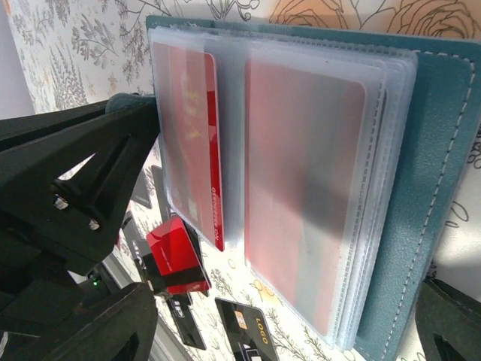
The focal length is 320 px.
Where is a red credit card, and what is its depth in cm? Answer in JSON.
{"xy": [184, 74], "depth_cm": 13.2}
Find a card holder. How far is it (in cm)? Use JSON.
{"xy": [457, 62], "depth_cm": 7.0}
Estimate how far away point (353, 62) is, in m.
0.075
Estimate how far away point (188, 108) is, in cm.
13.6
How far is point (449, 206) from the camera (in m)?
0.081
